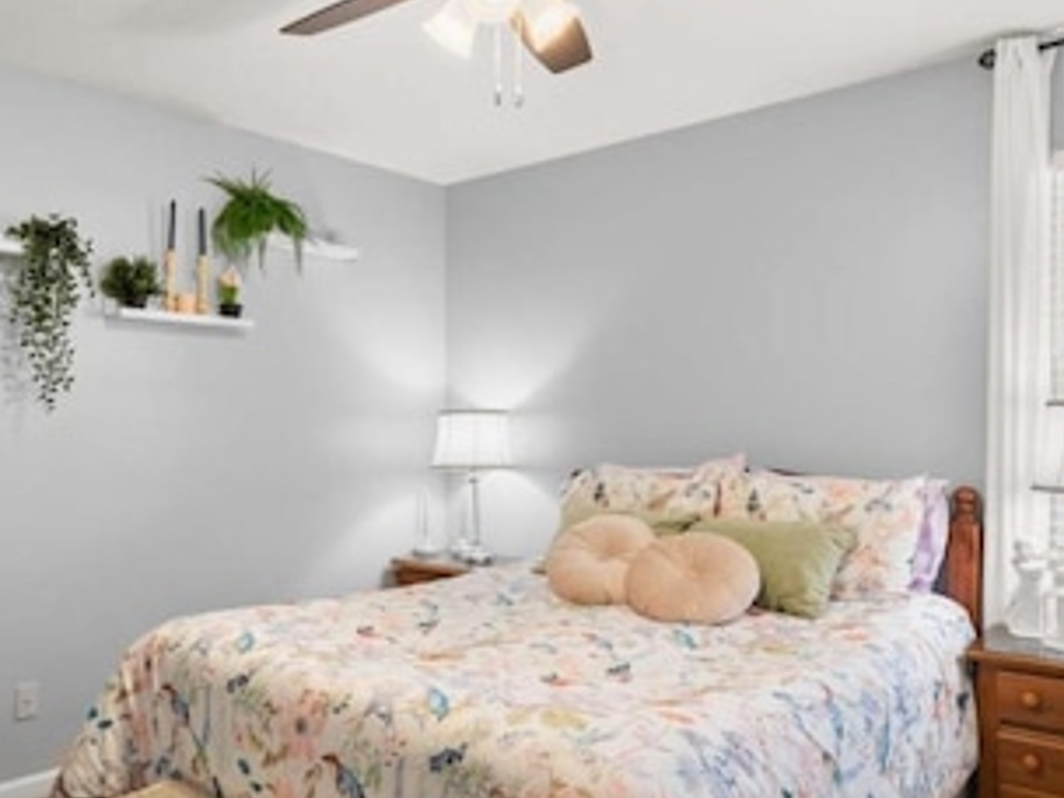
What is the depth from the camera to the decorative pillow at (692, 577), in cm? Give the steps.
Edge pixels: (624, 577), (760, 577)
Physical size across the view ≈ 38.4 cm
Apparent size = 760 - 624 = 136 px
Focal length ≈ 960 px
Distance = focal length * physical size / apparent size = 960 * 38.4 / 136 = 271.1 cm
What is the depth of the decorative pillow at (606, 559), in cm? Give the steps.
Edge pixels: (556, 540), (655, 539)
Physical size across the view ≈ 31.0 cm
Apparent size = sqrt((655 - 556)^2 + (540 - 539)^2) = 99 px
Distance = focal length * physical size / apparent size = 960 * 31.0 / 99 = 300.6 cm
